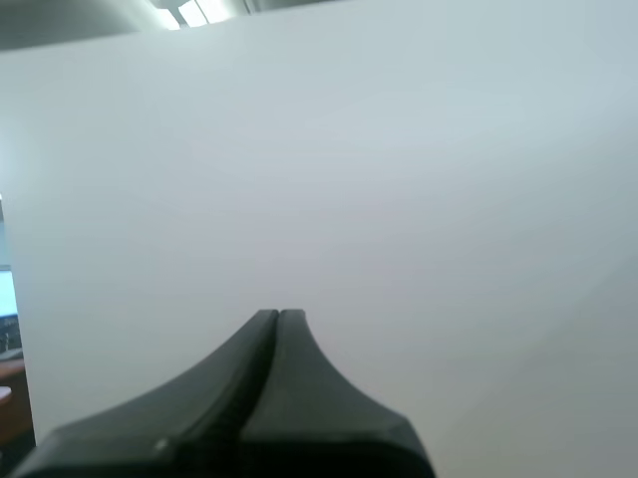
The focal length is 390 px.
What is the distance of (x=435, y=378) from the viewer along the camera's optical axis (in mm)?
529

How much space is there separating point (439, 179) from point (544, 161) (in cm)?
14.5

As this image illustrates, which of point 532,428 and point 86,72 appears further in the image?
point 86,72

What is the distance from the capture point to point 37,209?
57.4 cm

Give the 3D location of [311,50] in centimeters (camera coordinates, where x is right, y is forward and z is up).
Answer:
(-2.1, 55.1, 26.8)

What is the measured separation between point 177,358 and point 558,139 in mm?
612

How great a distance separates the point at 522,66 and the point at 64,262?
711 millimetres

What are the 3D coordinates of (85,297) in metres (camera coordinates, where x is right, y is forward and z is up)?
(-0.351, 0.560, -0.086)

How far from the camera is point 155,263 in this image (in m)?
0.56

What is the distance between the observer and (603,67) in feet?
1.72

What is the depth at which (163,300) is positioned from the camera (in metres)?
0.55

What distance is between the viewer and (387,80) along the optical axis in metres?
0.54

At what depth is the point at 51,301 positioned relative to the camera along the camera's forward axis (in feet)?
1.85

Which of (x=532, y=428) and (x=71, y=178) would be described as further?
(x=71, y=178)

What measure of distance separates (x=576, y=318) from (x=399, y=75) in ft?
1.35

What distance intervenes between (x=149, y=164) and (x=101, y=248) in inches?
5.54

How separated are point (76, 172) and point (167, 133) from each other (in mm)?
151

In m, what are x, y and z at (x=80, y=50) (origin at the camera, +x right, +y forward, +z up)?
(-0.369, 0.576, 0.283)

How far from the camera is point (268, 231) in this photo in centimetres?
54.7

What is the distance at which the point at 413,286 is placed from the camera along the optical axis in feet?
1.75
